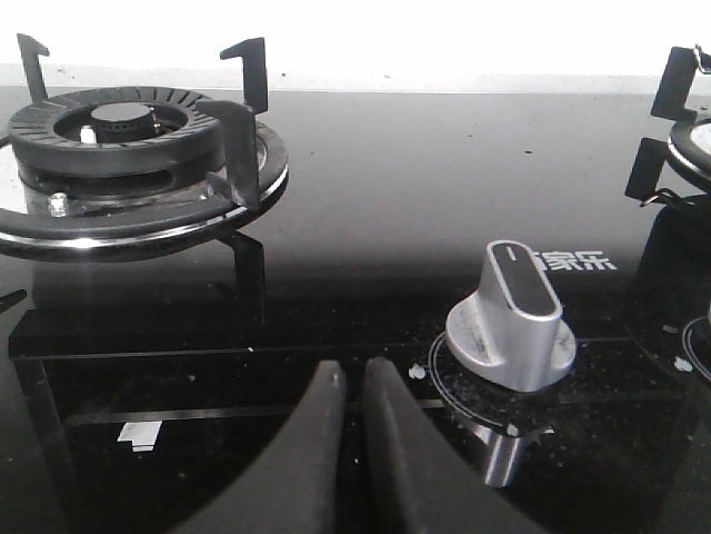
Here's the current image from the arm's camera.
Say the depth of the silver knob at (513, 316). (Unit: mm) 167 millimetres
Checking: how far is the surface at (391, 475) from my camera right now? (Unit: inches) 2.9 inches
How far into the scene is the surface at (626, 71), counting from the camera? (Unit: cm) 58.5 centimetres
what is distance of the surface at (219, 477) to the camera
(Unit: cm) 15.9 centimetres
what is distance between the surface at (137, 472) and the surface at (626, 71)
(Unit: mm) 604 millimetres
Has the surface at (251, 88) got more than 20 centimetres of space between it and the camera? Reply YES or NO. YES
